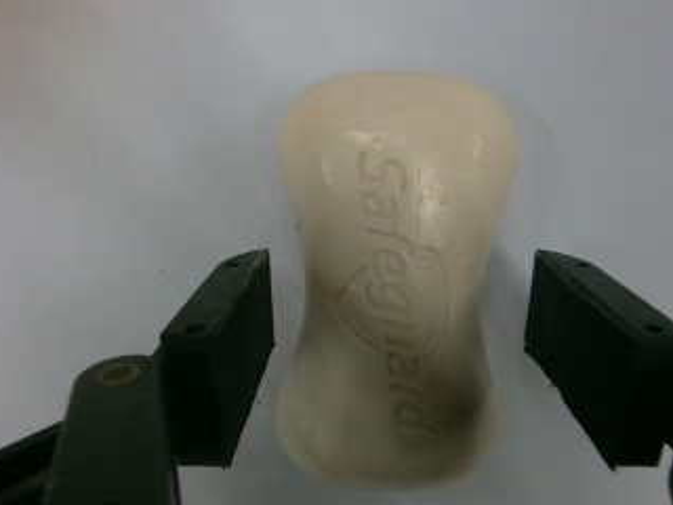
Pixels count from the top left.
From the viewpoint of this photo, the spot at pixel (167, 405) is 62 millimetres away.
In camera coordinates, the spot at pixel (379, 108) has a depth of 87 millimetres.
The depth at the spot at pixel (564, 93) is 112 millimetres.
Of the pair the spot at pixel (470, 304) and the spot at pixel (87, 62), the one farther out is the spot at pixel (87, 62).
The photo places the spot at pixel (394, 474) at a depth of 95 millimetres.
